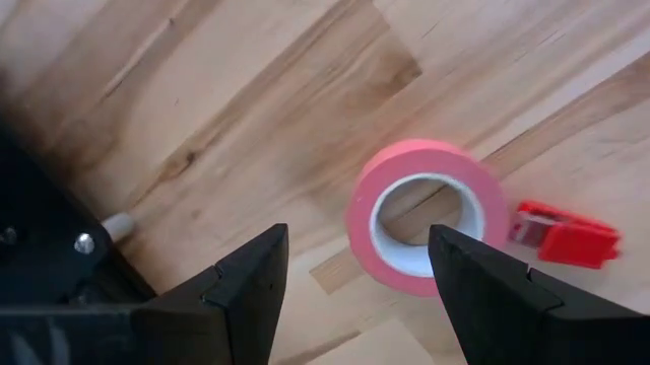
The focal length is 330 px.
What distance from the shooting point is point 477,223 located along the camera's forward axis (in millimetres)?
131

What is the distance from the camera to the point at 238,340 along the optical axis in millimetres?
64

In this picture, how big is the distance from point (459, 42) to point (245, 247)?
4.59 inches

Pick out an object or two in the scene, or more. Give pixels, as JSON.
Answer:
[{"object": "pink tape roll", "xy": [427, 218]}]

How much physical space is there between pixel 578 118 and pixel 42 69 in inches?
9.49

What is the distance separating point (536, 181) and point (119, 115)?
195 mm

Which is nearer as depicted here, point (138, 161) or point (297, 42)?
point (297, 42)

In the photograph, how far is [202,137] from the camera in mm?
154

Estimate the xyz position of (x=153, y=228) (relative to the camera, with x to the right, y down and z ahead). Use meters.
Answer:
(-0.090, 0.022, 0.170)

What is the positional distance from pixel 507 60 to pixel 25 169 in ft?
0.708

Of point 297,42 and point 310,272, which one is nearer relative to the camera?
point 297,42

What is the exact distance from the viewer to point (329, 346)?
0.181 m

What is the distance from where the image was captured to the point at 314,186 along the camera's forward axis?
0.156 m

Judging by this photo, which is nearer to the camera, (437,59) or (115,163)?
(437,59)

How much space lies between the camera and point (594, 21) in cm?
12.7

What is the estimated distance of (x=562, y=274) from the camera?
15.6 centimetres

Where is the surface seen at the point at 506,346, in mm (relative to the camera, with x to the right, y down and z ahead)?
(36, 32, 66)

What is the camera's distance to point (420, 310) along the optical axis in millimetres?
169
